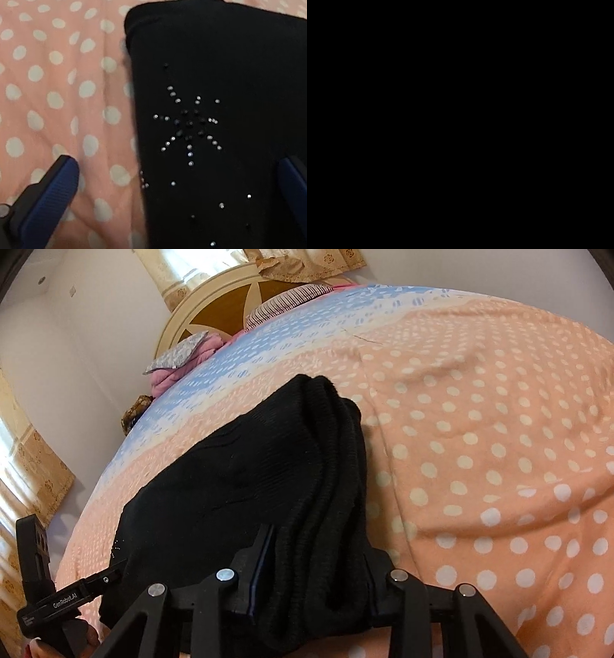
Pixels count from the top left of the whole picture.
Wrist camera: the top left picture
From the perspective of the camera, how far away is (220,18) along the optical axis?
128mm

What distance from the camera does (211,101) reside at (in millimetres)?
114

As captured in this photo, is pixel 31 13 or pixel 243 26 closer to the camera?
pixel 243 26

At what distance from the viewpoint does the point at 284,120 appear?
0.111 meters

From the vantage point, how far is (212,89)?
0.116m

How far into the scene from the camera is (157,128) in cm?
11.1

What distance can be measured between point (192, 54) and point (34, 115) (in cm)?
8.4

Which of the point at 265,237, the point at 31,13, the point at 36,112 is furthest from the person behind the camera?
the point at 31,13

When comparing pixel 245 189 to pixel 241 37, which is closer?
pixel 245 189

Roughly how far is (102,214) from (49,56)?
0.299 ft

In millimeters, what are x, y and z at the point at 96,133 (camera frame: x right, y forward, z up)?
(-26, 114, -4)

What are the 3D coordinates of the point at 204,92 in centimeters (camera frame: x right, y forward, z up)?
(2.4, 11.5, 1.5)

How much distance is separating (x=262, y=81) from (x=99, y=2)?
118 mm

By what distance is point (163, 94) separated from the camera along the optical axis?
116mm

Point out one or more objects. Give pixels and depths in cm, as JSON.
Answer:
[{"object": "little rhinestone star", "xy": [189, 125], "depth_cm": 11.0}]

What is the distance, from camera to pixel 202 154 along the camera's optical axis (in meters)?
0.106

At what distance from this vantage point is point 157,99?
0.115 m
